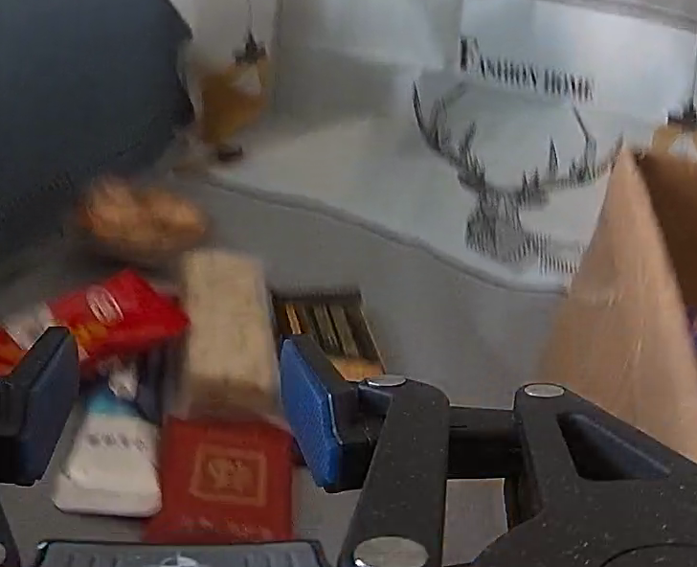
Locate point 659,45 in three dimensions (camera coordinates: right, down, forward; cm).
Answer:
(28.2, -19.2, 56.3)

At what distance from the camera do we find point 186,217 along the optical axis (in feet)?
1.290

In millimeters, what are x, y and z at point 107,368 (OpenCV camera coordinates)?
(-107, 40, 309)

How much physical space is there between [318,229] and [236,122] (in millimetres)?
175

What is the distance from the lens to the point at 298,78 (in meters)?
0.605

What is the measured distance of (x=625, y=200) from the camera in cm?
30.2

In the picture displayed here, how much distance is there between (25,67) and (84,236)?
0.101 m

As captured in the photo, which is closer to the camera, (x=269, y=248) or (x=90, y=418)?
(x=90, y=418)

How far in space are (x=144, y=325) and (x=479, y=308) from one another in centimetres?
21.1

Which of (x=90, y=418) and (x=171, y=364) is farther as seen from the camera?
(x=171, y=364)

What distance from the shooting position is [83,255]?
408 millimetres

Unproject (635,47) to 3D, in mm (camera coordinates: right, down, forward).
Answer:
(260, -191, 568)

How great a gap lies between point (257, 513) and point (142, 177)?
1.100 feet

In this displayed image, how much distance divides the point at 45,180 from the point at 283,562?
15.22 inches

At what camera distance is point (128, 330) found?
0.321m

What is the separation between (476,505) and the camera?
0.279 m

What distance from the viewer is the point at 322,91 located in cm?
60.6

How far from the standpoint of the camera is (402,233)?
1.604ft

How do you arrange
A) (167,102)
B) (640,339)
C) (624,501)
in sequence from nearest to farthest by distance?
1. (624,501)
2. (640,339)
3. (167,102)

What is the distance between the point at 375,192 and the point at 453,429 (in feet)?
1.467

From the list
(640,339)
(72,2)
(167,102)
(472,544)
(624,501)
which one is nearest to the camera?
(624,501)

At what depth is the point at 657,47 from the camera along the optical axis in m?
0.564

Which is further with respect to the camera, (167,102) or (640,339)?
(167,102)
